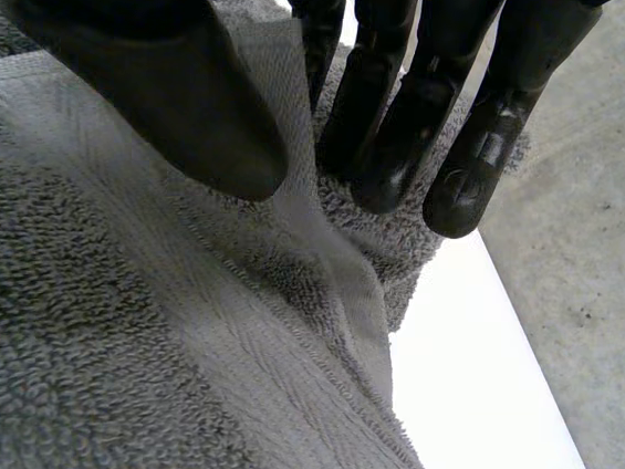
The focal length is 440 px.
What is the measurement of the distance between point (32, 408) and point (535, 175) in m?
0.605

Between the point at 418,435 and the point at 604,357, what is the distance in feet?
0.987

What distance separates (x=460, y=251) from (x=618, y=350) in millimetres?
213

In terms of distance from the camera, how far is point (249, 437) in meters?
0.101

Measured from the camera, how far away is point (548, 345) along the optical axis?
540mm

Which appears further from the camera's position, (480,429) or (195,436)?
(480,429)

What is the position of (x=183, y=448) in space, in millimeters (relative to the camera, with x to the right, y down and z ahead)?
(-26, 44, 90)

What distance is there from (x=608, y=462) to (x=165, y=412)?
0.594 metres

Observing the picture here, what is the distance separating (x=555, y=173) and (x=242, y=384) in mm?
563

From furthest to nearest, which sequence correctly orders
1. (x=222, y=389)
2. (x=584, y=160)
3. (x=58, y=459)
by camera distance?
(x=584, y=160) > (x=222, y=389) > (x=58, y=459)

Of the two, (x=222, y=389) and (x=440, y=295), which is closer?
(x=222, y=389)

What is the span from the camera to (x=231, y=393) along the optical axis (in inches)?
4.10

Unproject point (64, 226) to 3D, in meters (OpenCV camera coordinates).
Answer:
(-0.056, -0.002, 0.100)

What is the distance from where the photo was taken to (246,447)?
9.9 cm

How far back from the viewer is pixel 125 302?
99 mm

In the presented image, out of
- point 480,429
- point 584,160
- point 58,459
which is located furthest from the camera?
point 584,160

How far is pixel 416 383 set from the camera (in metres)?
0.373

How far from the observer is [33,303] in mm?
86

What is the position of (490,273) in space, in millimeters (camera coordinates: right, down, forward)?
(228, 50, 553)

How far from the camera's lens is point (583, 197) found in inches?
20.83

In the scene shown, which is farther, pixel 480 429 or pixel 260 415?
pixel 480 429

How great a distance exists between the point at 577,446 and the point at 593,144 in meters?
0.367

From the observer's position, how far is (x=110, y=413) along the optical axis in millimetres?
84
